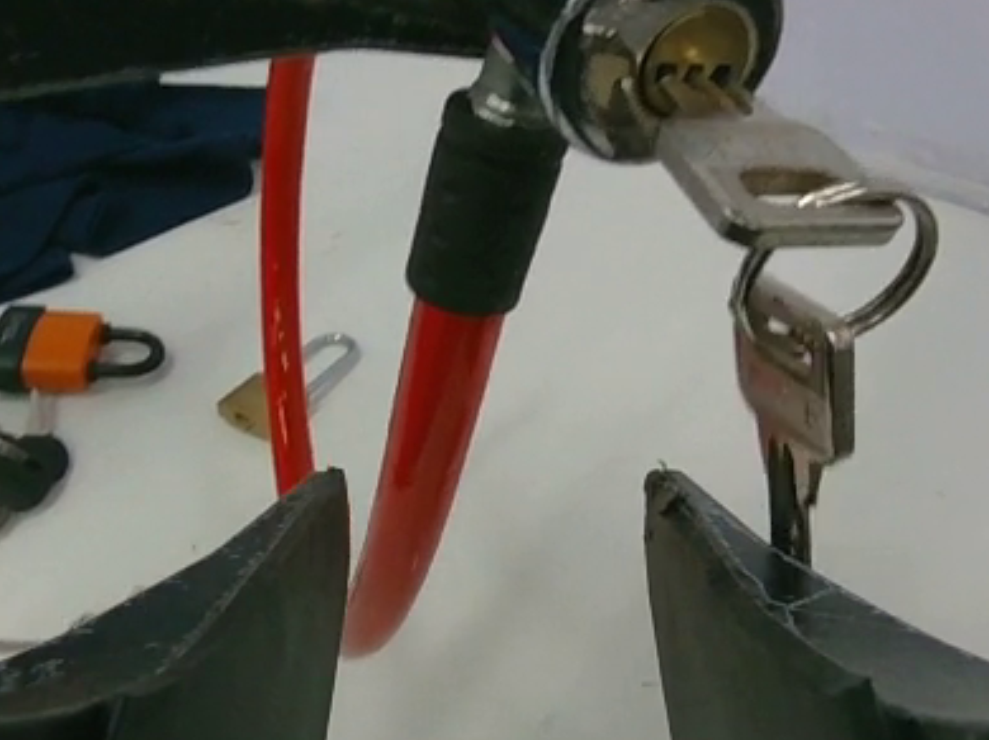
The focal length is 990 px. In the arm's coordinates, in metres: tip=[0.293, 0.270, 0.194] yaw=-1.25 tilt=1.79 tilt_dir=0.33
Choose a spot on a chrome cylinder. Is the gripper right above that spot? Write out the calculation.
Chrome cylinder: at (663, 31)
Going straight down, the gripper lands at: (497, 487)
Gap right in the image ≈ 0.013 m
Gap up in the image ≈ -0.017 m (as if seen from straight overhead; perspective puts the point's pixel above the landing spot)
Image right, in the arm's axes = (cos(yaw), sin(yaw)) = (cos(-1.25), sin(-1.25)) = (0.315, -0.949)
Image up, in the arm's axes = (-sin(yaw), cos(yaw)) = (0.949, 0.315)
Move = gap right · image right + gap up · image up = 0.013 · (0.315, -0.949) + (-0.017) · (0.949, 0.315) = (-0.012, -0.018) m
Target = tip + move = (0.293, 0.270) + (-0.012, -0.018) = (0.281, 0.252) m
Length of the move = √((-0.012)² + (-0.018)²) = 0.022 m
Lined up (within 0.02 m)? 0.022 ≥ 0.02, so no
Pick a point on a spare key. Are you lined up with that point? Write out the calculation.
Spare key: at (795, 386)
Going straight down, the gripper lands at: (497, 487)
Gap right in the image ≈ 0.031 m
Gap up in the image ≈ -0.025 m (as if seen from straight overhead; perspective puts the point's pixel above the landing spot)
Image right, in the arm's axes = (cos(yaw), sin(yaw)) = (cos(-1.25), sin(-1.25)) = (0.315, -0.949)
Image up, in the arm's axes = (-sin(yaw), cos(yaw)) = (0.949, 0.315)
Move = gap right · image right + gap up · image up = 0.031 · (0.315, -0.949) + (-0.025) · (0.949, 0.315) = (-0.014, -0.037) m
Target = tip + move = (0.293, 0.270) + (-0.014, -0.037) = (0.279, 0.233) m
Length of the move = √((-0.014)² + (-0.037)²) = 0.040 m
Lined up (within 0.02 m)? 0.040 ≥ 0.02, so no
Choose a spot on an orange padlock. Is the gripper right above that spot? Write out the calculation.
Orange padlock: at (67, 348)
Going straight down, the gripper lands at: (497, 487)
Gap right in the image ≈ -0.186 m
Gap up in the image ≈ 0.238 m
Image right, in the arm's axes = (cos(yaw), sin(yaw)) = (cos(-1.25), sin(-1.25)) = (0.315, -0.949)
Image up, in the arm's axes = (-sin(yaw), cos(yaw)) = (0.949, 0.315)
Move = gap right · image right + gap up · image up = -0.186 · (0.315, -0.949) + 0.238 · (0.949, 0.315) = (0.167, 0.251) m
Target = tip + move = (0.293, 0.270) + (0.167, 0.251) = (0.460, 0.521) m
Length of the move = √(0.167² + 0.251²) = 0.301 m
Lined up (within 0.02 m)? 0.301 ≥ 0.02, so no
